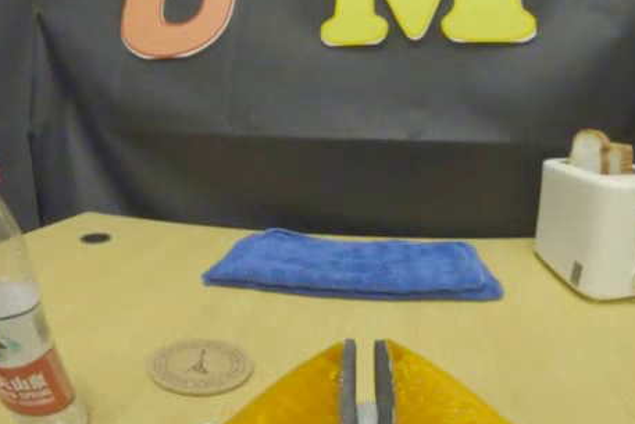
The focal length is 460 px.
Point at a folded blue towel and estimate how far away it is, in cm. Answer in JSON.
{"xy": [350, 264], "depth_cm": 57.1}
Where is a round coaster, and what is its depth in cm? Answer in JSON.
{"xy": [202, 363], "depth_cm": 34.4}
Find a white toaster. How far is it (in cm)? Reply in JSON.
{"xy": [605, 228], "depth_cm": 46.5}
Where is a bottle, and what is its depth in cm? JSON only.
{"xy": [13, 319], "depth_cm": 19.2}
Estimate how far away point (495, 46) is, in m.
0.678
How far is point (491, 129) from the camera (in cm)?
70.3
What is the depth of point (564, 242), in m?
0.558
